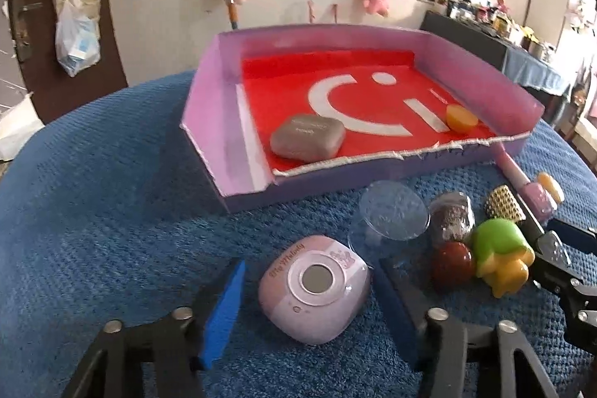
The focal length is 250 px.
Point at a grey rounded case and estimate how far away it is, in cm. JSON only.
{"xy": [307, 136], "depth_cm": 17.5}
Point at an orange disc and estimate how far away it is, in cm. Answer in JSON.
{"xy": [461, 117], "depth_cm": 21.8}
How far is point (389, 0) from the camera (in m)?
1.10
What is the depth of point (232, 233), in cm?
14.8
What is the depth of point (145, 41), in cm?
94.7
